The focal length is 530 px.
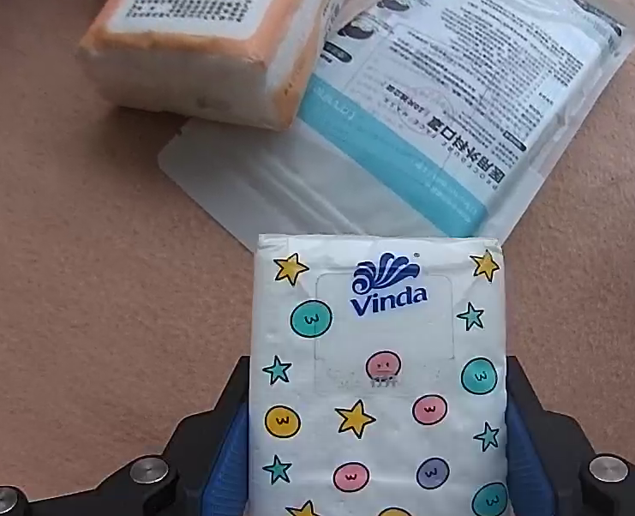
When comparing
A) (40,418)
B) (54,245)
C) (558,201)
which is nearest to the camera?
(40,418)

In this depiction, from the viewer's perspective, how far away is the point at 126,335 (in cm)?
17.7

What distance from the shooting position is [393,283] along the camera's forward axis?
0.102 meters

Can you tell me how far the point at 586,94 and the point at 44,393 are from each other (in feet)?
0.858

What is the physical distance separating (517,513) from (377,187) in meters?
0.131

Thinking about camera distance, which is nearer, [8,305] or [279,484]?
[279,484]

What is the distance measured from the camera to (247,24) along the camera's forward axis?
160 millimetres

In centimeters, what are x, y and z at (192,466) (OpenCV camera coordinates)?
(-2.2, 3.5, 8.2)

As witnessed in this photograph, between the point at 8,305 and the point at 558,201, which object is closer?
the point at 8,305

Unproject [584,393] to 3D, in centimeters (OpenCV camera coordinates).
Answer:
(10.2, 5.4, 18.2)

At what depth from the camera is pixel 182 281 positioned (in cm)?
18.7

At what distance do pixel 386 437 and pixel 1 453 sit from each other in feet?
0.476

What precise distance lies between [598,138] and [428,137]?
10.4 centimetres

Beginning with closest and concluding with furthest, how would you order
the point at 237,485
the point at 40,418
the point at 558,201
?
the point at 237,485 < the point at 40,418 < the point at 558,201

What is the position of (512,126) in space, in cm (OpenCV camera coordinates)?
(8.0, -5.5, 20.3)

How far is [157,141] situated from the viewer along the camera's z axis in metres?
0.208

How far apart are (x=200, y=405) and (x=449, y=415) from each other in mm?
101

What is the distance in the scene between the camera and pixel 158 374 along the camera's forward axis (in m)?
0.173

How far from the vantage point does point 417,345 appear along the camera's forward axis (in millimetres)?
98

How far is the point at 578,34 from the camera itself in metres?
0.230

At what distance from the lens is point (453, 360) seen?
97 mm

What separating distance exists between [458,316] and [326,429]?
33 mm
